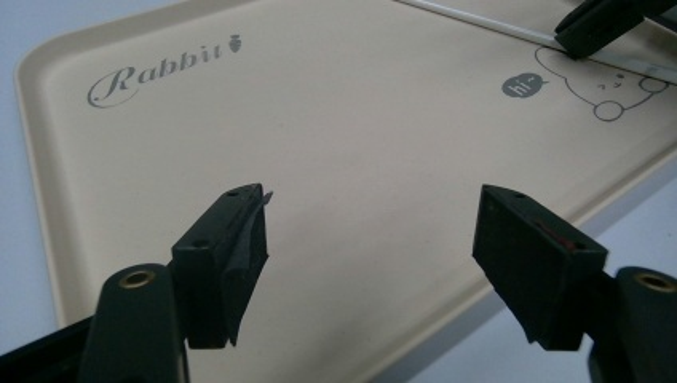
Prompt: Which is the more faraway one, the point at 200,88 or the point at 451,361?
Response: point at 200,88

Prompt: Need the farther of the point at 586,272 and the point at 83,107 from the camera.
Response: point at 83,107

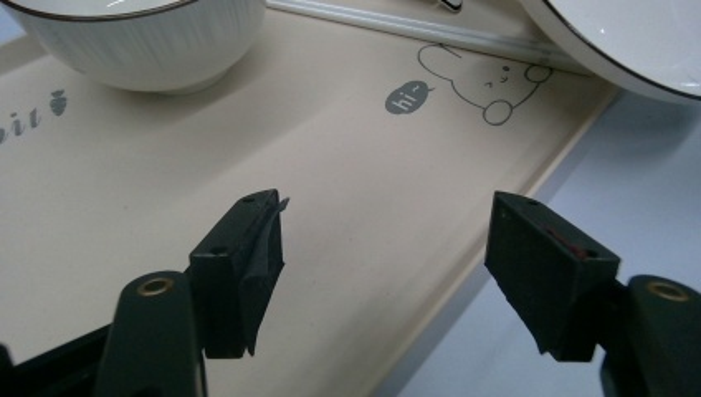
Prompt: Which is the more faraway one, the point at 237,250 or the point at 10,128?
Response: point at 10,128

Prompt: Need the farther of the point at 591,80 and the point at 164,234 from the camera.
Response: point at 591,80

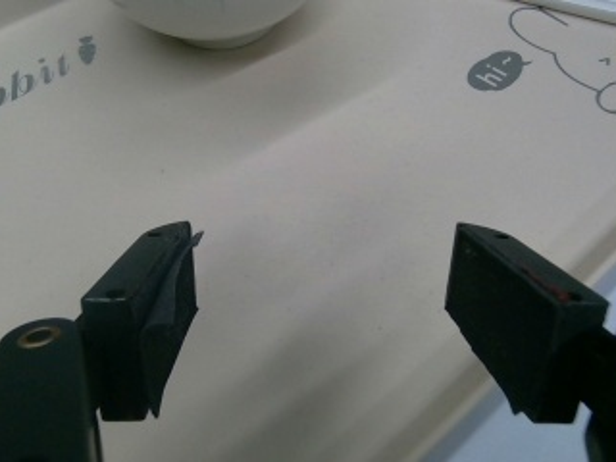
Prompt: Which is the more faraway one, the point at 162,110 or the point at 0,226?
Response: point at 162,110

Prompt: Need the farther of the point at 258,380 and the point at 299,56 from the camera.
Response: point at 299,56

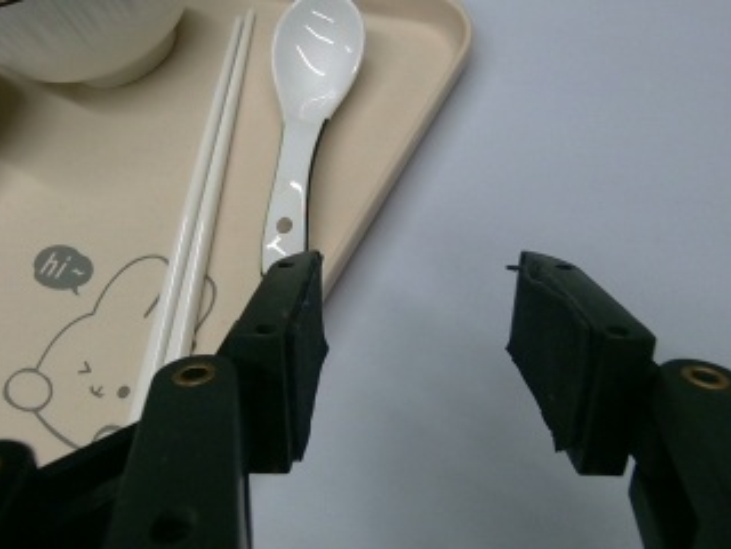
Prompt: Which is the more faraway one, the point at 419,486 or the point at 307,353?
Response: point at 419,486

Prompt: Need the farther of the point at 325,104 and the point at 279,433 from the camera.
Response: point at 325,104

